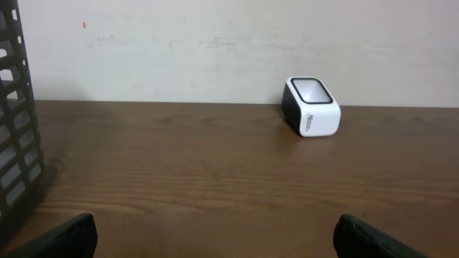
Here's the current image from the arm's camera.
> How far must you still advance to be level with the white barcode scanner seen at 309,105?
roughly 393 millimetres
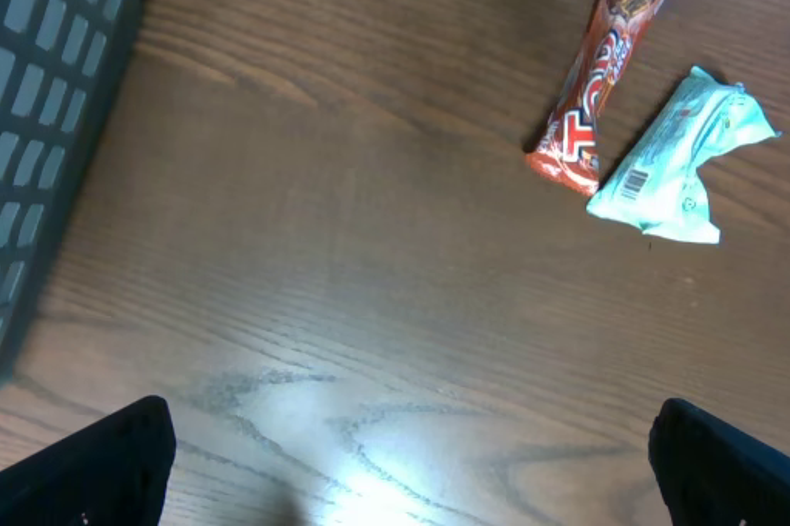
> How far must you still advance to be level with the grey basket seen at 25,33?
roughly 188 millimetres
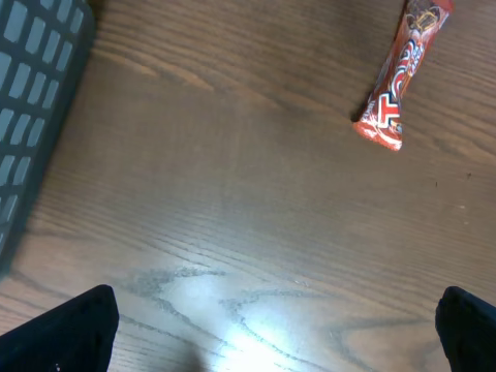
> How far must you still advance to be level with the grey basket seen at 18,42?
roughly 188 millimetres
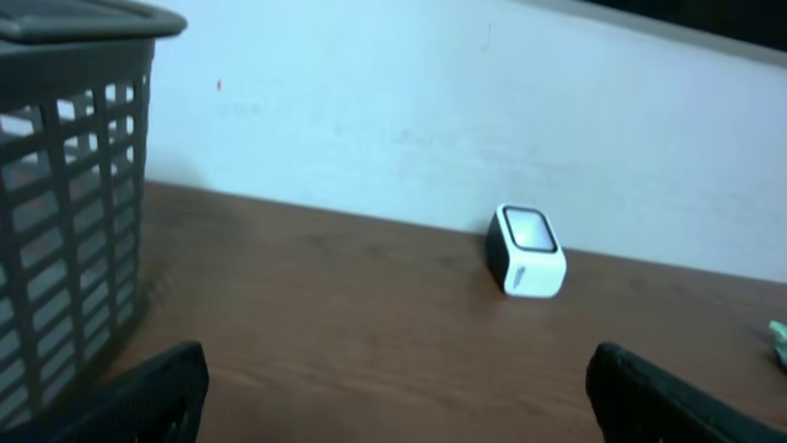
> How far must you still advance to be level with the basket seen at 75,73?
roughly 142 millimetres
